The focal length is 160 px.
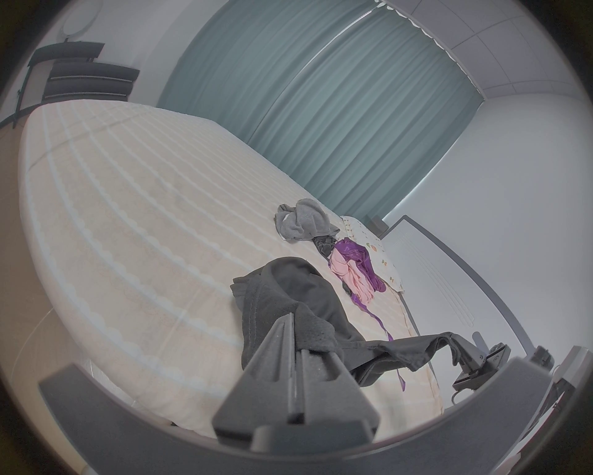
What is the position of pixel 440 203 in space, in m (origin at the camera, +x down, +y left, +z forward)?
(-0.281, -1.201, 1.033)

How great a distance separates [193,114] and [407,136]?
2419 mm

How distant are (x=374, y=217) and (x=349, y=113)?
1144mm

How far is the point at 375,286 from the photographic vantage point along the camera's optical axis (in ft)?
1.85

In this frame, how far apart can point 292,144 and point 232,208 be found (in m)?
1.37

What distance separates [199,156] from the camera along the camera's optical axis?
1.724 ft

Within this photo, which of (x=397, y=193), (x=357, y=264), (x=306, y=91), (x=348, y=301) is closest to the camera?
(x=348, y=301)

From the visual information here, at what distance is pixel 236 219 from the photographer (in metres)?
0.42

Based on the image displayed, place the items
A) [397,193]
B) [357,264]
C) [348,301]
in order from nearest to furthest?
1. [348,301]
2. [357,264]
3. [397,193]

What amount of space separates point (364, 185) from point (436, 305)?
1.32m

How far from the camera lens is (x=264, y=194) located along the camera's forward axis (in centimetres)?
67.4

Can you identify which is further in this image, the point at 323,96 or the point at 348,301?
the point at 323,96

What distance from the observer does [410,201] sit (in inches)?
56.11

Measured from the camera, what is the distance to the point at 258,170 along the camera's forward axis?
0.88 meters

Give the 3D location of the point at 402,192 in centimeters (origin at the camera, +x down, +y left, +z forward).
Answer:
(-50.3, -119.0, 154.6)

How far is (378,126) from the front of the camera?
1286 millimetres

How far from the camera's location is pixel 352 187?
5.300 feet

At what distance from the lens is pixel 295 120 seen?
4.529ft

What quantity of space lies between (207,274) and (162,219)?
14.5 cm

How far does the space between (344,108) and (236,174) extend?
1.38m

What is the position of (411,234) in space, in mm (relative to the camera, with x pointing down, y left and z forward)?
(-26, -947, 1132)

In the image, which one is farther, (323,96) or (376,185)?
(376,185)

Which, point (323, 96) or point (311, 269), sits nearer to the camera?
point (311, 269)
